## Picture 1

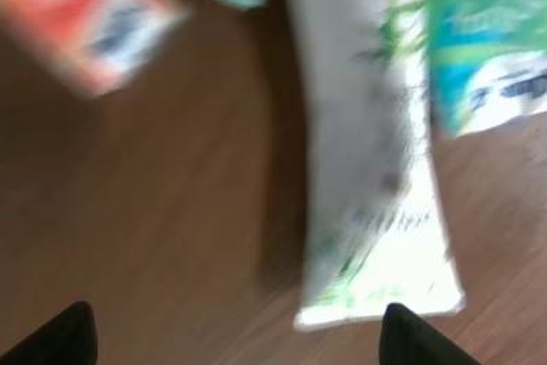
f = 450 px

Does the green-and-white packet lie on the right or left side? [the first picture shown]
right

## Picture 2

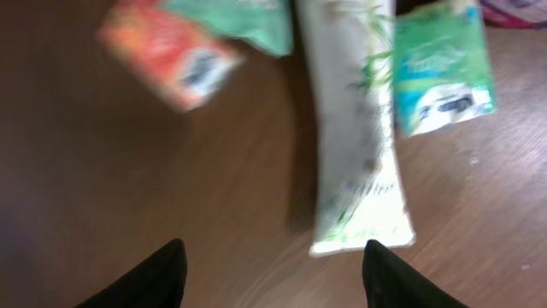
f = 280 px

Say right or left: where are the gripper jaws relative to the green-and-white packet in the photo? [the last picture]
left

